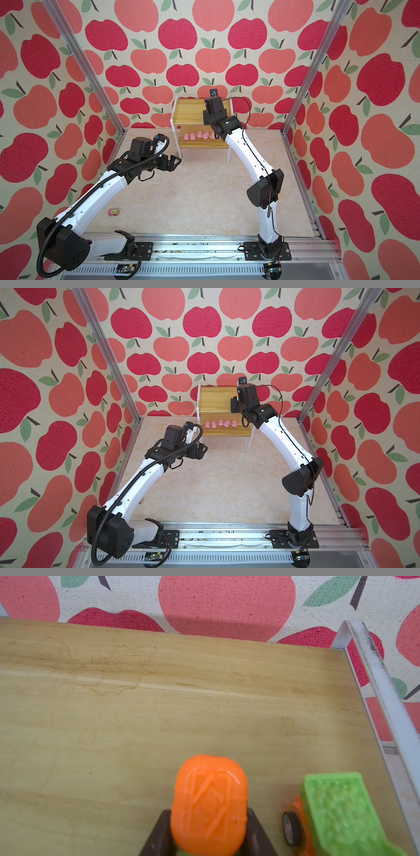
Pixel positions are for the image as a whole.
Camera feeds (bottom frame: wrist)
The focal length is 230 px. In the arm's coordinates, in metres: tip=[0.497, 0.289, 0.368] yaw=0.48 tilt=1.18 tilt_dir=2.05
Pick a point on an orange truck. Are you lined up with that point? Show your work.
Orange truck: pixel (210, 803)
Spot straight below the gripper: (203, 821)
Offset right in the picture ≈ 0.002 m
Offset up in the picture ≈ 0.000 m
Picture right, in the arm's axes = (cos(yaw), sin(yaw)) = (cos(0.48), sin(0.48)) = (0.887, 0.462)
Picture up, in the arm's axes = (-sin(yaw), cos(yaw)) = (-0.462, 0.887)
Move = offset right · picture right + offset up · picture up = 0.002 · (0.887, 0.462) + 0.000 · (-0.462, 0.887) = (0.002, 0.001) m
New position = tip + move = (0.497, 0.289) + (0.002, 0.001) = (0.499, 0.290) m
Distance to move = √(0.002² + 0.001²) = 0.002 m
Lined up (within 0.02 m)? 0.002 < 0.02, so yes
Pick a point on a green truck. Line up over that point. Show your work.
Green truck: pixel (342, 811)
Spot straight below the gripper: (203, 821)
Offset right in the picture ≈ 0.051 m
Offset up in the picture ≈ 0.001 m
Picture right, in the arm's axes = (cos(yaw), sin(yaw)) = (cos(0.48), sin(0.48)) = (0.887, 0.462)
Picture up, in the arm's axes = (-sin(yaw), cos(yaw)) = (-0.462, 0.887)
Move = offset right · picture right + offset up · picture up = 0.051 · (0.887, 0.462) + 0.001 · (-0.462, 0.887) = (0.045, 0.024) m
New position = tip + move = (0.497, 0.289) + (0.045, 0.024) = (0.542, 0.313) m
Distance to move = √(0.045² + 0.024²) = 0.051 m
Lined up to begin with (within 0.02 m)? 0.051 ≥ 0.02, so no
